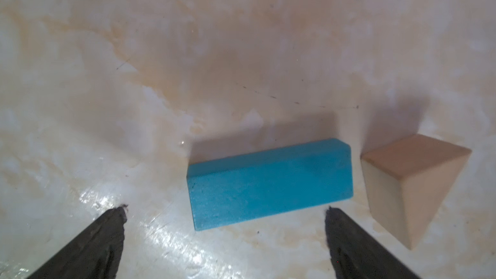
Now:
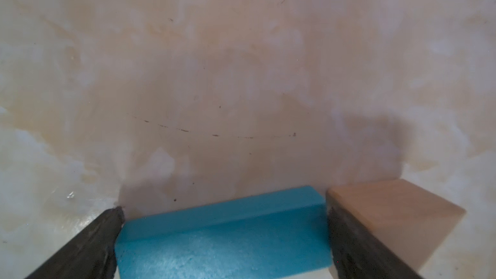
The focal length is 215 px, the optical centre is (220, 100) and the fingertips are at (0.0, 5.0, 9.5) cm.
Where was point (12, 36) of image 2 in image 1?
[146, 10]
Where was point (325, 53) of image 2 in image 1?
[388, 43]
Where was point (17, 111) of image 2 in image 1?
[145, 71]
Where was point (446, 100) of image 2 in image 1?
[476, 88]
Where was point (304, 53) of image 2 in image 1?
[372, 41]
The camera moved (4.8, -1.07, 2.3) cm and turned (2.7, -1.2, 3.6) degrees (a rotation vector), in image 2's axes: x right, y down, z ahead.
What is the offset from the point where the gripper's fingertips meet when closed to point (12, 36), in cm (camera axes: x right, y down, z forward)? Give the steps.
Same point in image 1: (146, 10)
Lens distortion: small
With the camera's turn undone = (146, 10) rotated by (-2.7, 1.2, -3.6) degrees = (147, 27)
Parallax in x = 147 − 12 = 135 px
Pixels from centre = 147 − 220 = -73 px
Depth = (focal length × move right − pixels from centre × move ahead) ÷ parallax = (215 × 4.8 − (-73) × 2.3) ÷ 135 = (1032 − (-167.9)) ÷ 135 = 1199.9 ÷ 135 = 8.9 cm
Right of the camera = (x − centre x) × depth ÷ focal length = (12 − 220) × 8.9 ÷ 215 = -8.6 cm
Down from the camera = (y − centre y) × depth ÷ focal length = (36 − 100) × 8.9 ÷ 215 = -2.6 cm
From the fingertips = (right, down, depth) − fingertips = (-8.6, -2.6, 8.9) − (0.0, 5.0, 9.5) = (-8.6, -7.6, -0.6) cm
Between the fingers? no
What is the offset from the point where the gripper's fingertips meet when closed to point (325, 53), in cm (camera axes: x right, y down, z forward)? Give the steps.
Same point in image 1: (388, 43)
Lens distortion: small
With the camera's turn undone = (388, 43) rotated by (-2.7, 1.2, -3.6) degrees = (390, 42)
Parallax in x = 390 − 325 = 65 px
Pixels from centre = 390 − 220 = 170 px
Depth = (focal length × move right − pixels from centre × move ahead) ÷ parallax = (215 × 4.8 − 170 × 2.3) ÷ 65 = (1032 − 391) ÷ 65 = 641 ÷ 65 = 9.9 cm
Right of the camera = (x − centre x) × depth ÷ focal length = (325 − 220) × 9.9 ÷ 215 = 4.8 cm
Down from the camera = (y − centre y) × depth ÷ focal length = (53 − 100) × 9.9 ÷ 215 = -2.2 cm
From the fingertips = (right, down, depth) − fingertips = (4.8, -2.2, 9.9) − (0.0, 5.0, 9.5) = (4.8, -7.2, 0.4) cm
Between the fingers? no
